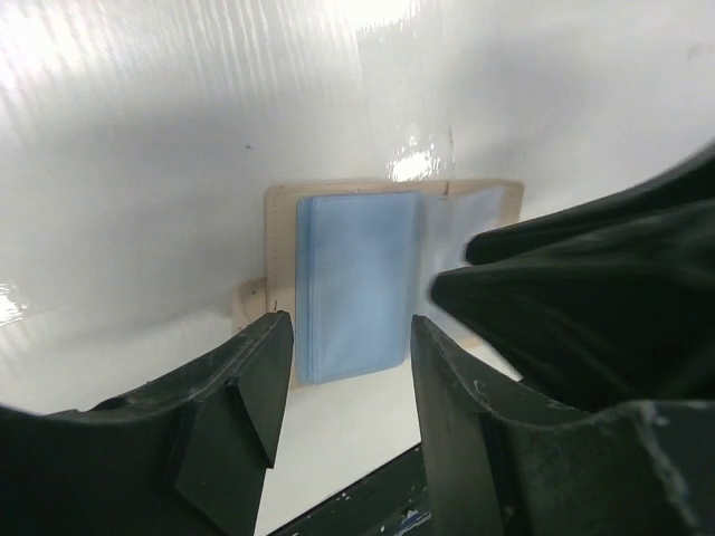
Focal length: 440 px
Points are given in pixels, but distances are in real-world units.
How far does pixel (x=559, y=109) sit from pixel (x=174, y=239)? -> About 23.1cm apart.
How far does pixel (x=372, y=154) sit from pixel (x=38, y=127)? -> About 13.0cm apart.
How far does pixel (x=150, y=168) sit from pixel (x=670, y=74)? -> About 35.1cm apart.
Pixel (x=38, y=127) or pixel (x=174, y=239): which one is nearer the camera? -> That would be pixel (x=38, y=127).
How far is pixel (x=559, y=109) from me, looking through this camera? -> 26.4cm, roughly.
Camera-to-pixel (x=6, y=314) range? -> I'd say 15.3cm.
